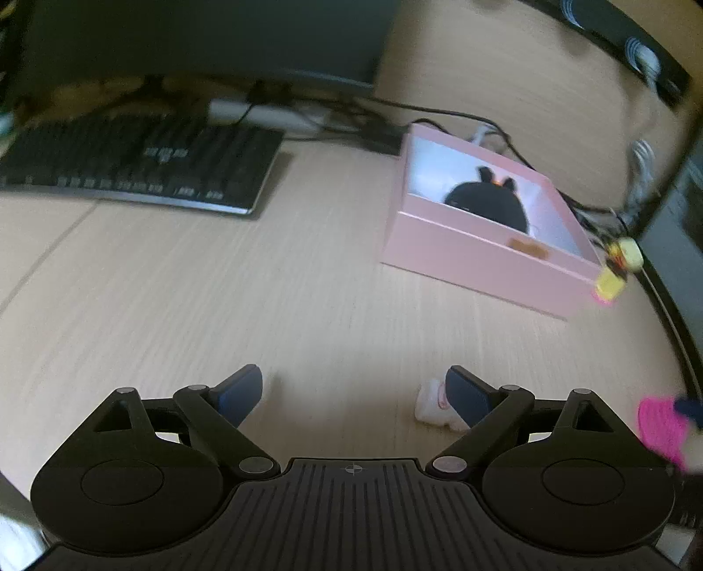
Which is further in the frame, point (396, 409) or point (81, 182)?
point (81, 182)

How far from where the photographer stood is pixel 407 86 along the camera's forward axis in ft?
1.355

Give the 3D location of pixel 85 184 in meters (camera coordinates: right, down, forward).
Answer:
(-0.258, -0.102, 0.229)

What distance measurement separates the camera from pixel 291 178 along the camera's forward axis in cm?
33.0

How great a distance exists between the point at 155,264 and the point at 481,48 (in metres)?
0.484

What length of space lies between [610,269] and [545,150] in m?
0.240

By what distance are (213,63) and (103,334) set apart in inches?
12.94

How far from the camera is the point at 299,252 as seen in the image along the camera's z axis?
256 millimetres

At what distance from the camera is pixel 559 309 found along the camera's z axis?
0.860ft

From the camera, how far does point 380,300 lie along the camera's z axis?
239mm

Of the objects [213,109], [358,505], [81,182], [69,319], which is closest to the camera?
[358,505]

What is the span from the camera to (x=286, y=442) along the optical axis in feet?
0.515

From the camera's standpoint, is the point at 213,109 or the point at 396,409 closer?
the point at 396,409

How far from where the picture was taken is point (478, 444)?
67 millimetres

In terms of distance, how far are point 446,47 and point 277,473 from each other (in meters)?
0.508

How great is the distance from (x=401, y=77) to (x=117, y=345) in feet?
1.555

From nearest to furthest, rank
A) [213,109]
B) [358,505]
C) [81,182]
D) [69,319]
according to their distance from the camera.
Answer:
[358,505] → [69,319] → [81,182] → [213,109]

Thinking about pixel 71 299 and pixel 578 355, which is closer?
pixel 71 299

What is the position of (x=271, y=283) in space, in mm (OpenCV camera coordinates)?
(-56, -4, 228)

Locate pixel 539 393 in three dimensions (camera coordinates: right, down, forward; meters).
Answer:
(0.142, 0.079, 0.209)

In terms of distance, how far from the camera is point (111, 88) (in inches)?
14.82

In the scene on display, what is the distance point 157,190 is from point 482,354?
298mm

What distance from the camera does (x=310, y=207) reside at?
0.300 m
